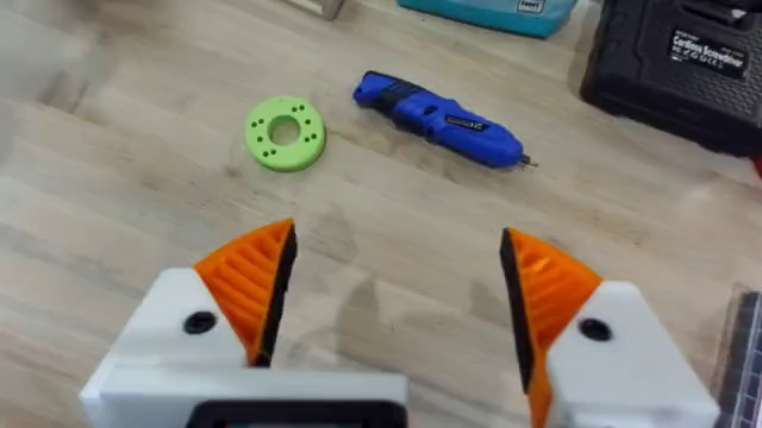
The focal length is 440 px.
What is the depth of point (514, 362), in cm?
47.2
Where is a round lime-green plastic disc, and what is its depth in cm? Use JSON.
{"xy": [292, 156], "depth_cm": 49.0}
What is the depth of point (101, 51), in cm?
52.6
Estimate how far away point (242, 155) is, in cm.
50.7
